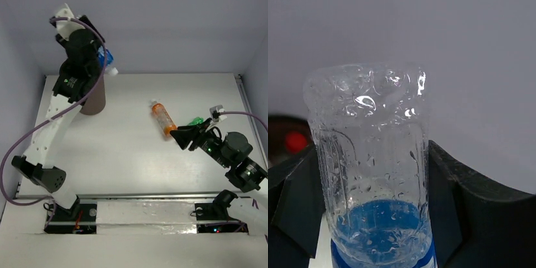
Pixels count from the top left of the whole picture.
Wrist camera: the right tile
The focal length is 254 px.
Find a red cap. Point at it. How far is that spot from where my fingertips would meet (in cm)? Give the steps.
Where the fingertips would meet: pixel (376, 144), depth ≈ 14.9 cm
Red cap: pixel (295, 142), depth ≈ 43.6 cm
Ahead = object depth - fingertip depth = 43.6 - 14.9 = 28.7 cm
Right of the fingertips ≈ -15.1 cm
Down from the fingertips ≈ 2.7 cm
Straight-line distance = sqrt(ahead^2 + right^2 + down^2) = sqrt(28.7^2 + (-15.1)^2 + 2.7^2) = 32.5 cm
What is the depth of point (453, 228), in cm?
8.3
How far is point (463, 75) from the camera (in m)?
0.466
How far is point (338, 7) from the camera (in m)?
0.442
